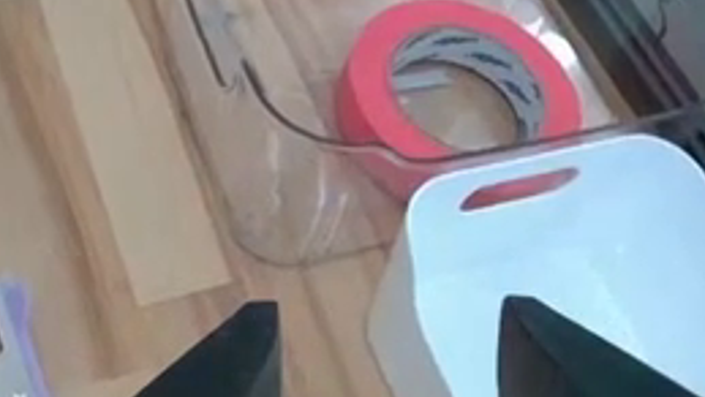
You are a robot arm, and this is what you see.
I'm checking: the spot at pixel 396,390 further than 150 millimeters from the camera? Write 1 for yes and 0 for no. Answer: 1
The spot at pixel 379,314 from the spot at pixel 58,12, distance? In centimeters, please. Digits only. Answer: 22
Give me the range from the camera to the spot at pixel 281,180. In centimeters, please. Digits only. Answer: 41
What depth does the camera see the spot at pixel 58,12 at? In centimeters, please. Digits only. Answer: 42
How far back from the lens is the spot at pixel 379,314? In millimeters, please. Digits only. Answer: 361
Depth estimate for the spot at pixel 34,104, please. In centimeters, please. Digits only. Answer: 39
